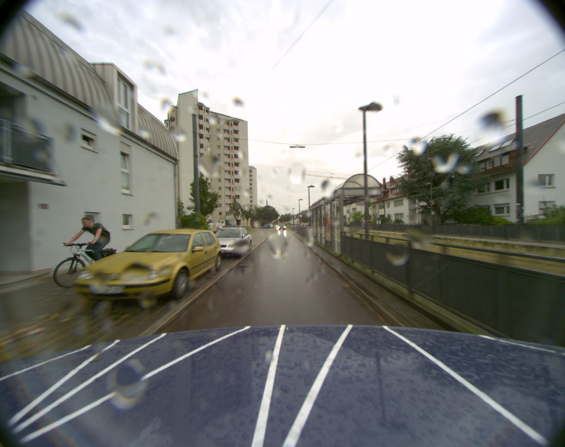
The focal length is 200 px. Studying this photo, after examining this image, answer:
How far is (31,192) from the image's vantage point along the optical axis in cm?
556

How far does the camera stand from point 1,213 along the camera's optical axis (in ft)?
18.0

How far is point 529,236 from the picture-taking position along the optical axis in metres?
10.7

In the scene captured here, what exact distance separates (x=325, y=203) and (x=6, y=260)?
10.9m

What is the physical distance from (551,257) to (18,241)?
18089mm

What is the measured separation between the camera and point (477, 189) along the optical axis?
25.2 m

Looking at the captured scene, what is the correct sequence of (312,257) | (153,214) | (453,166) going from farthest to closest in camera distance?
(453,166) > (153,214) > (312,257)

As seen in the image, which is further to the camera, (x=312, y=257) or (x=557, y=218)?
(x=557, y=218)

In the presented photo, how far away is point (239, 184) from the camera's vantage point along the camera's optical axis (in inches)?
2529

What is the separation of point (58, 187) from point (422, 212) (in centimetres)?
3573

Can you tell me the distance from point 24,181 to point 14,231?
1841 mm

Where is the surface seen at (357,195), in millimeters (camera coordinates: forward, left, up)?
(7334, -2719, 1114)

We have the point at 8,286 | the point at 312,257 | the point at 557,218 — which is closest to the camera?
the point at 8,286

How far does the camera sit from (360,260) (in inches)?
216

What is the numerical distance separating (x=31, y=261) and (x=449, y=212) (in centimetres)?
3710

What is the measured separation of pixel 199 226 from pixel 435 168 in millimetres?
27194

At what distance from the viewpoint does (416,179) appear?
25.3m

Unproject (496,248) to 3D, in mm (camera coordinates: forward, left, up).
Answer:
(9815, -10545, -1149)

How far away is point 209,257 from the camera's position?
5.83 metres

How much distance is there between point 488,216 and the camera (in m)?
22.3

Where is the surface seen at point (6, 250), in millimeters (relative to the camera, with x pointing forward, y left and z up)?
(5501, 7693, -684)

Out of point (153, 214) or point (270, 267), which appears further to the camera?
point (153, 214)

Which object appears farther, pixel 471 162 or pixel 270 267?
pixel 471 162
